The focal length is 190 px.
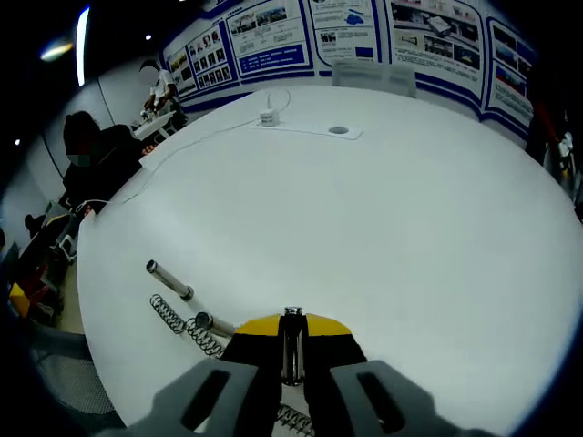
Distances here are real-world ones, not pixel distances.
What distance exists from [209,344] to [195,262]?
9.5 cm

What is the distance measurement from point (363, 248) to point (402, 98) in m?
0.767

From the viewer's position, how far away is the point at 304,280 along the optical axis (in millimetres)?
163

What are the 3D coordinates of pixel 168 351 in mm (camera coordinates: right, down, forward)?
(-121, 121, 125)

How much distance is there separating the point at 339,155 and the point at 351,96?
49.1 cm

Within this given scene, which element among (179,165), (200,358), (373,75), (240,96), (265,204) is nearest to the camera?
(200,358)

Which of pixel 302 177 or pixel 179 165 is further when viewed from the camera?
pixel 179 165

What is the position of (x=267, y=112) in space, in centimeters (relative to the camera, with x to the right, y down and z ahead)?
(-6.3, -26.2, 38.5)

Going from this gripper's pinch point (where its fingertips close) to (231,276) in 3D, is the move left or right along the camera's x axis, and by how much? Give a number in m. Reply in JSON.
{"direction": "left", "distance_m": 0.065}

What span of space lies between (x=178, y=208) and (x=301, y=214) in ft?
0.644

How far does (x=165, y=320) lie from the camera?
0.452 feet

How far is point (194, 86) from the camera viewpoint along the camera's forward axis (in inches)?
101.89

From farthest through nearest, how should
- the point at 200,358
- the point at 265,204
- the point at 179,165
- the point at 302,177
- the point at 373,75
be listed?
the point at 373,75 → the point at 179,165 → the point at 302,177 → the point at 265,204 → the point at 200,358

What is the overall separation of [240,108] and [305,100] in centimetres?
25.6

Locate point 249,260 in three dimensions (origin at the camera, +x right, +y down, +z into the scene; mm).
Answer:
(-45, 35, 184)

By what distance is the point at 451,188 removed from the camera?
209 millimetres

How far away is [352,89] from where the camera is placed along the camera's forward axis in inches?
26.81

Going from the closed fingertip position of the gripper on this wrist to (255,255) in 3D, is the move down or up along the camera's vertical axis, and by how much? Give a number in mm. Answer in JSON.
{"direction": "up", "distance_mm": 32}

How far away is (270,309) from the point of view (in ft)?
0.489

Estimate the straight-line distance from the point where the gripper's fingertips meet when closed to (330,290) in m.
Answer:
0.039

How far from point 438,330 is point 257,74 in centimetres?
287.8

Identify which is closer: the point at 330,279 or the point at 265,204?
the point at 330,279

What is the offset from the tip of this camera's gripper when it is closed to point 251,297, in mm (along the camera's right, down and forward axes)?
(-42, 1, 33)

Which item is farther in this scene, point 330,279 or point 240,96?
point 240,96

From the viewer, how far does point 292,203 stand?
228 millimetres

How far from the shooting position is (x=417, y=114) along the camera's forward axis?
426 mm

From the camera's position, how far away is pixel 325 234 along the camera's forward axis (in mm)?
192
